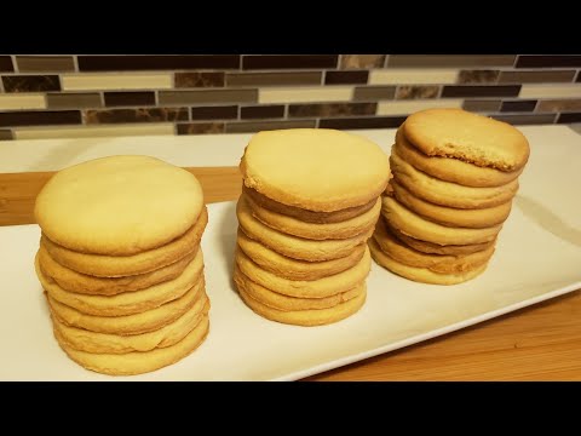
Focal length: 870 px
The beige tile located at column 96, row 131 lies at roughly 55.4 centimetres from the camera.
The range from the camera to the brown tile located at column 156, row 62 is 52.8 centimetres.
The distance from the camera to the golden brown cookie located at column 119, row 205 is 36.6 centimetres.
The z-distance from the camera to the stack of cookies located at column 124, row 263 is 35.6 centimetres.
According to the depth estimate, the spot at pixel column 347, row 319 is 42.2 centimetres from the camera.
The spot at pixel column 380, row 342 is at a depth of 40.9 centimetres.
